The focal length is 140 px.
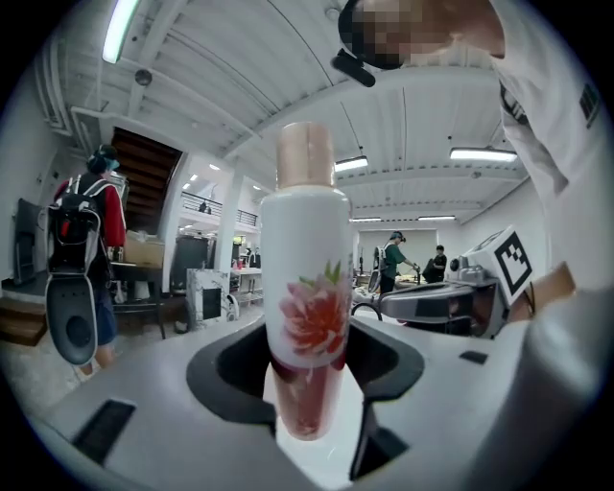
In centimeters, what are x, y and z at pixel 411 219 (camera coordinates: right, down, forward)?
(365.2, -91.2, 438.2)

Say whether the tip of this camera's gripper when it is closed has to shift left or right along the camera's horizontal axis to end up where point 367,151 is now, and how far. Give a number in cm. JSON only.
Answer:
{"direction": "right", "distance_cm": 106.8}

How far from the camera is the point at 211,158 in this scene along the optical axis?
2083mm

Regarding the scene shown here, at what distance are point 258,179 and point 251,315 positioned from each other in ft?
9.455

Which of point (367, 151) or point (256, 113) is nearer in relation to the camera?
point (256, 113)

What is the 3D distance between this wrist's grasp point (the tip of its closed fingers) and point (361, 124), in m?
2.452

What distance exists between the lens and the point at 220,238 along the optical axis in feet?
7.962

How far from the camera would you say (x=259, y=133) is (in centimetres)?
171.5

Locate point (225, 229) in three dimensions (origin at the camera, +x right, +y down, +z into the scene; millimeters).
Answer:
(-1461, -282, 2426)

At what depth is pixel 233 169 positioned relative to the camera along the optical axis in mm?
2484

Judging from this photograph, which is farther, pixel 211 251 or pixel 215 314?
pixel 211 251

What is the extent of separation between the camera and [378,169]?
2.635 meters

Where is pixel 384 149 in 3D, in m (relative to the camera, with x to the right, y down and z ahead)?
(1.328, -1.646, 2.035)

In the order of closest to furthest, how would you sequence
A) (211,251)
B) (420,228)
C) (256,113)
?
(256,113) < (211,251) < (420,228)

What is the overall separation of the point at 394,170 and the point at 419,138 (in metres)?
0.965

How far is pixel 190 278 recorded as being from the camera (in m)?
1.722

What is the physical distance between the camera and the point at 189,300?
169.4cm

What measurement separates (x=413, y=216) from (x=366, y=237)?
1.800m

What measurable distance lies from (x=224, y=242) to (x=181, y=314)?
1.396 metres

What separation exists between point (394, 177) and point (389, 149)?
73.3 cm

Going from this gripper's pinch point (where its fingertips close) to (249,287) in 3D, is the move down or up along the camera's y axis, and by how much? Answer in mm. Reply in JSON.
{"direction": "down", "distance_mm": 883}

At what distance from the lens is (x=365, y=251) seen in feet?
15.898

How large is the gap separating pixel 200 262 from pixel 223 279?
75.2 cm

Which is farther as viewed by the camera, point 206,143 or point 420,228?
point 420,228

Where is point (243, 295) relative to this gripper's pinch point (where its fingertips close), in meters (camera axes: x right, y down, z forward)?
(-1.318, 1.000, 2.664)

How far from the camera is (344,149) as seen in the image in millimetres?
2207

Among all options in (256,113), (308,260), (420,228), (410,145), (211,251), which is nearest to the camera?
(308,260)
